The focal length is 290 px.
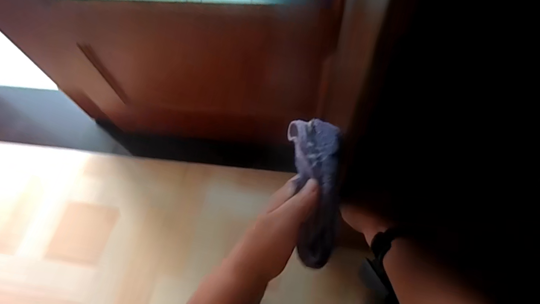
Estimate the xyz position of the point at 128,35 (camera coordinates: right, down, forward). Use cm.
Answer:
(-41.7, -34.3, 86.5)

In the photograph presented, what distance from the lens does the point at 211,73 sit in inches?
42.47

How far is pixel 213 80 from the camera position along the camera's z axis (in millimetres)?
1090

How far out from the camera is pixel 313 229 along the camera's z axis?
1.020 feet

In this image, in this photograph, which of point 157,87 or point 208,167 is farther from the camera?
point 208,167

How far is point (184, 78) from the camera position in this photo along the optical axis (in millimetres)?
1054

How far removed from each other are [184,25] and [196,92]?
0.778 feet

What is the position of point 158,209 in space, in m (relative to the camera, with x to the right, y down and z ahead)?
(-0.384, 0.195, 1.028)

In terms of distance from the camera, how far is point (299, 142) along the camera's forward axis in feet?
1.055

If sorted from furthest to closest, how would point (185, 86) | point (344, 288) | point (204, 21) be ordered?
point (185, 86) > point (204, 21) > point (344, 288)

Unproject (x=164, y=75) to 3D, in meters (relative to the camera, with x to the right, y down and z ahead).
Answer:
(-0.364, -0.265, 1.014)

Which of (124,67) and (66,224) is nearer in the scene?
(124,67)

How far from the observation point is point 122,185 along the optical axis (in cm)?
105.7

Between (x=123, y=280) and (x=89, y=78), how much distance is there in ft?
2.123

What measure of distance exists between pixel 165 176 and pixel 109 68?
402 mm

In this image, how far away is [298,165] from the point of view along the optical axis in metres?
0.320

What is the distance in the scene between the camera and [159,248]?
1008 millimetres

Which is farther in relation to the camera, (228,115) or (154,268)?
(228,115)

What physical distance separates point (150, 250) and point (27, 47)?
0.717 m

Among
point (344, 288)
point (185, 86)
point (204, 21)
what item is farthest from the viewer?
point (185, 86)

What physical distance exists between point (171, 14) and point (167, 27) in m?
0.041

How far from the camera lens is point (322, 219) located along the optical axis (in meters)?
0.309

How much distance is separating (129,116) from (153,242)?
0.443 m
